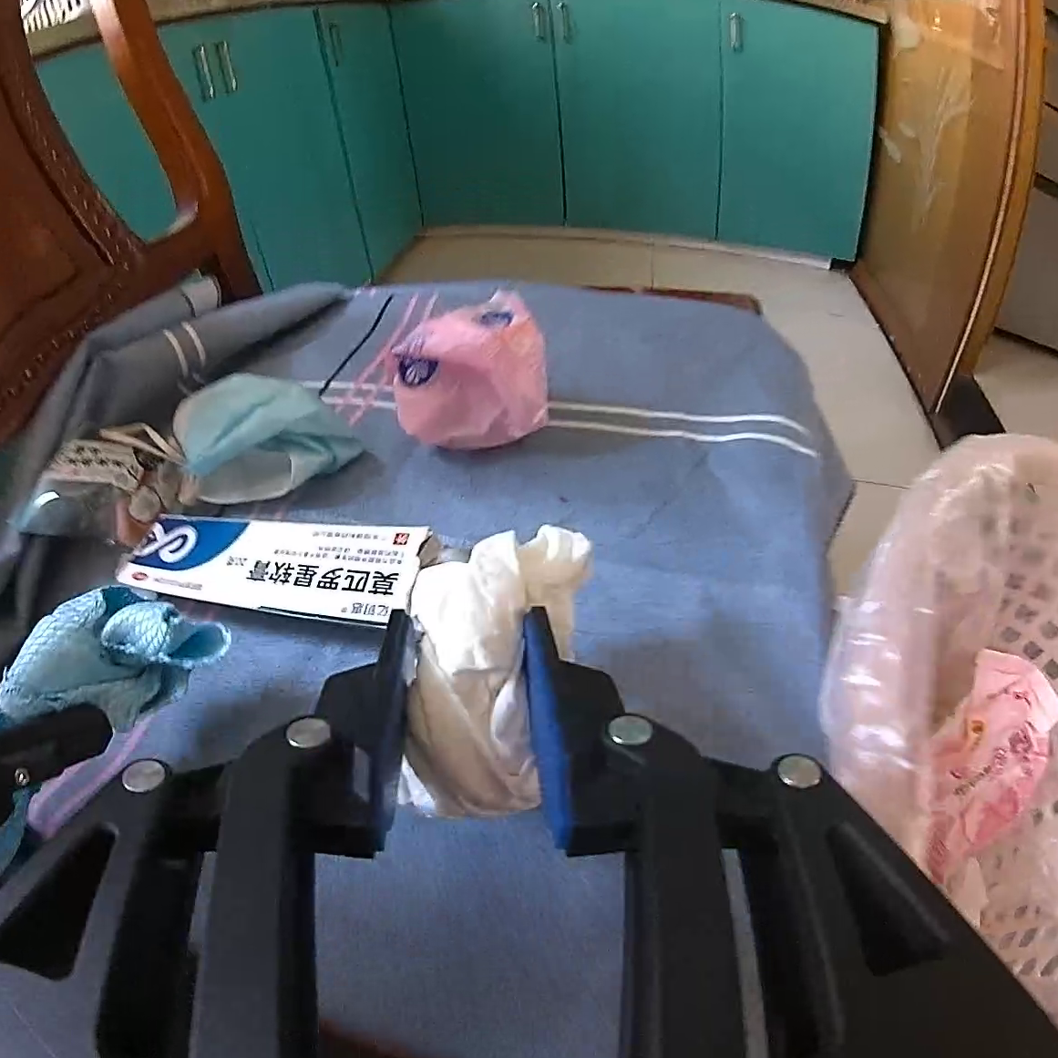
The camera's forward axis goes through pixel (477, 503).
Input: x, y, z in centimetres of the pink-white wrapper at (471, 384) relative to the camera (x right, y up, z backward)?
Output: (-0.1, 4.1, -22.6)
